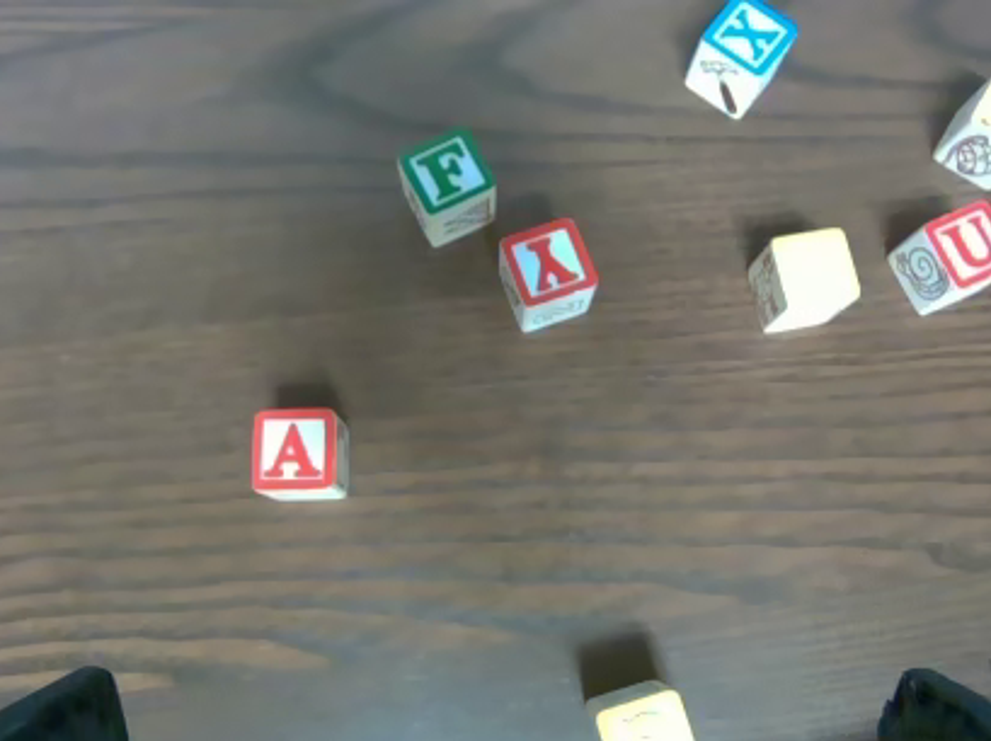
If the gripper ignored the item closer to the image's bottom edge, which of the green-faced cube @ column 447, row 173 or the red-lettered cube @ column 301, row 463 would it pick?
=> the green-faced cube
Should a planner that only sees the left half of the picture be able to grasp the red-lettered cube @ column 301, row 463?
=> yes
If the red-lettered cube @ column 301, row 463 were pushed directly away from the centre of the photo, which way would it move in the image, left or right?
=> left
